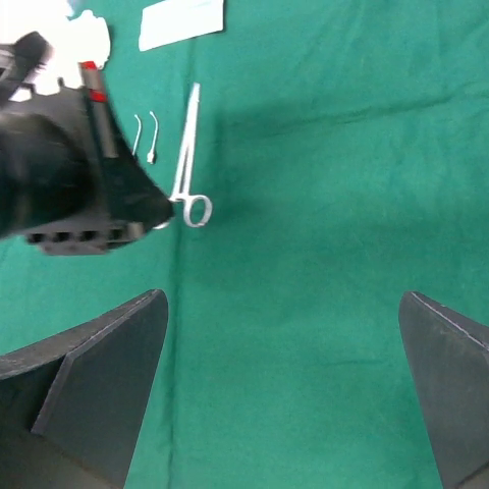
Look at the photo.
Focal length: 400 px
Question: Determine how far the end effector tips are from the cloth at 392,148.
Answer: 19.3 cm.

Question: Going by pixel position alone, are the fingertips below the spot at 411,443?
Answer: No.

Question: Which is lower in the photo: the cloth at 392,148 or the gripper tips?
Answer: The gripper tips.

